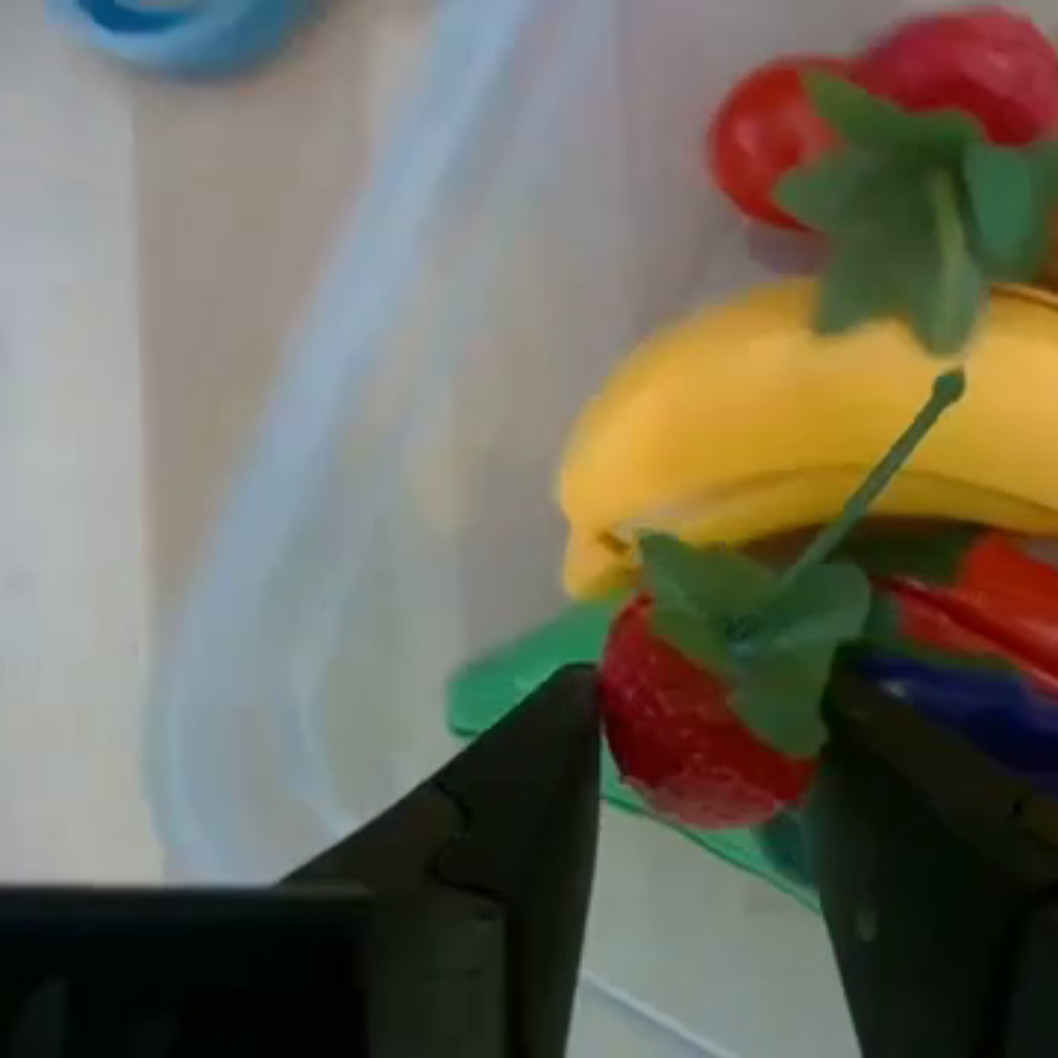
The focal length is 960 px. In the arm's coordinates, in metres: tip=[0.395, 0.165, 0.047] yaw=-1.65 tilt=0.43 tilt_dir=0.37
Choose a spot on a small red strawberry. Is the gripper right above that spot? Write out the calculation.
Small red strawberry: pixel (697, 721)
Where the gripper would land: (704, 705)
Error right in the picture ≈ 0.002 m
Error up in the picture ≈ 0.001 m
Picture right, in the arm's axes = (cos(yaw), sin(yaw)) = (cos(-1.65), sin(-1.65)) = (-0.079, -0.997)
Picture up, in the arm's axes = (-sin(yaw), cos(yaw)) = (0.997, -0.079)
Move = error right * picture right + error up * picture up = 0.002 * (-0.079, -0.997) + 0.001 * (0.997, -0.079) = (0.001, -0.002) m
Goal = tip + move = (0.395, 0.165) + (0.001, -0.002) = (0.396, 0.163) m
Distance to move = sqrt(0.001^2 + (-0.002)^2) = 0.002 m
Lined up (within 0.02 m)? 0.002 < 0.02, so yes
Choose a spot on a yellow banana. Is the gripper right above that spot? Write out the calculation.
Yellow banana: pixel (903, 415)
Where the gripper would land: (704, 705)
Error right in the picture ≈ 0.024 m
Error up in the picture ≈ 0.035 m
Picture right, in the arm's axes = (cos(yaw), sin(yaw)) = (cos(-1.65), sin(-1.65)) = (-0.079, -0.997)
Picture up, in the arm's axes = (-sin(yaw), cos(yaw)) = (0.997, -0.079)
Move = error right * picture right + error up * picture up = 0.024 * (-0.079, -0.997) + 0.035 * (0.997, -0.079) = (0.033, -0.027) m
Goal = tip + move = (0.395, 0.165) + (0.033, -0.027) = (0.428, 0.138) m
Distance to move = sqrt(0.033^2 + (-0.027)^2) = 0.043 m
Lined up (within 0.02 m)? 0.043 >= 0.02, so no
